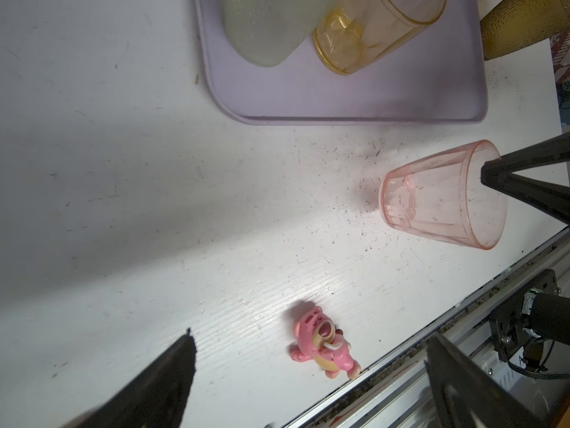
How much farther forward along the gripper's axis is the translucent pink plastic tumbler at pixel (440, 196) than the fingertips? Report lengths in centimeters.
About 9.6 cm, forward only.
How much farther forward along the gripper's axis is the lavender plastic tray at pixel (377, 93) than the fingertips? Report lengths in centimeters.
About 23.2 cm, forward only.
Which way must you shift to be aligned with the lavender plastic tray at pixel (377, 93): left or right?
I'd say right.
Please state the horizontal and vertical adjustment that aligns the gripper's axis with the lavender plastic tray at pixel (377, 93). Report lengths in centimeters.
Aligning the claw with the lavender plastic tray at pixel (377, 93) in the gripper's own frame takes 7.8 cm right and 7.4 cm up.
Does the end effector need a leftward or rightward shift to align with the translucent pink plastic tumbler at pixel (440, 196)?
For the translucent pink plastic tumbler at pixel (440, 196), it's right.
